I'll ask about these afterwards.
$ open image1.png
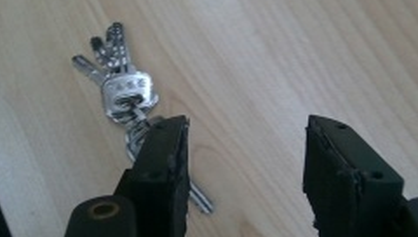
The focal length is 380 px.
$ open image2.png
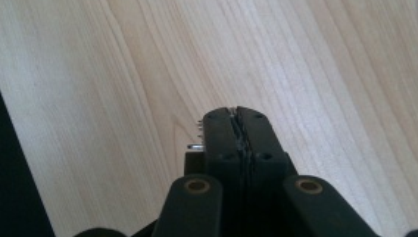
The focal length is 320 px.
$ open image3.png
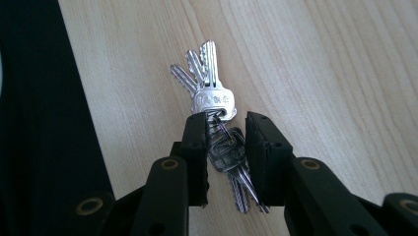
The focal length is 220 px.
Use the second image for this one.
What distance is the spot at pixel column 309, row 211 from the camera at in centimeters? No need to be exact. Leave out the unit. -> 6
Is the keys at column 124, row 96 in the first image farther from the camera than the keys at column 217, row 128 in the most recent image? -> Yes
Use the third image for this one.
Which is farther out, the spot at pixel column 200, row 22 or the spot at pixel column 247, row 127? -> spot at pixel column 200, row 22
